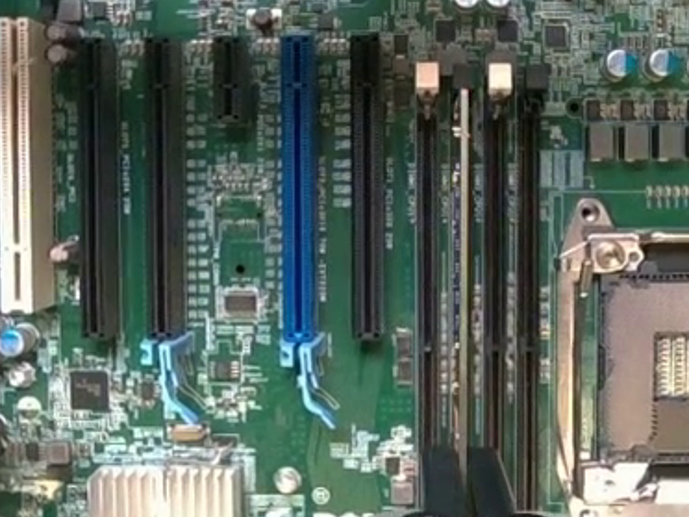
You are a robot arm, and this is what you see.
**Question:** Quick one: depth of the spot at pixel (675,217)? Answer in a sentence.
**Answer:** I'd estimate 21.5 cm.

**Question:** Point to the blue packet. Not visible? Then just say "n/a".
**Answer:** n/a

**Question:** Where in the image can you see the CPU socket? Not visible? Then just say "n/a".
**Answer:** (680,365)

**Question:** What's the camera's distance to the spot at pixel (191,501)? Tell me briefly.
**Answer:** About 23.1 cm from the camera.

